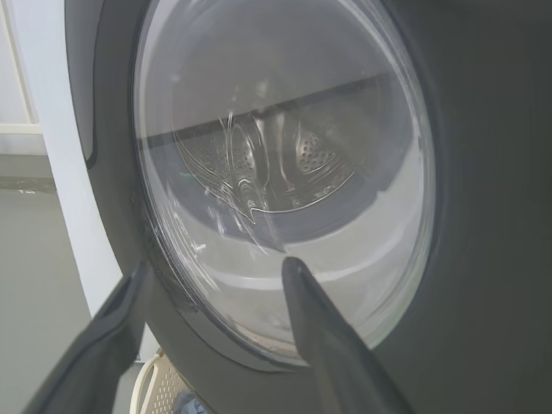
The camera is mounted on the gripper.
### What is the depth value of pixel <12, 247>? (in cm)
It's roughly 82.1 centimetres from the lens.

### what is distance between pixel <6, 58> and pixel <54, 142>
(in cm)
About 99.6 centimetres.

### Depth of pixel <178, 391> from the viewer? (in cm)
Maybe 51.2 centimetres.

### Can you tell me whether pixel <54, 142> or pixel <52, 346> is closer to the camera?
Pixel <54, 142> is nearer the lens.

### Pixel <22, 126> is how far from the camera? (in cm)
The depth is 107.2 centimetres.

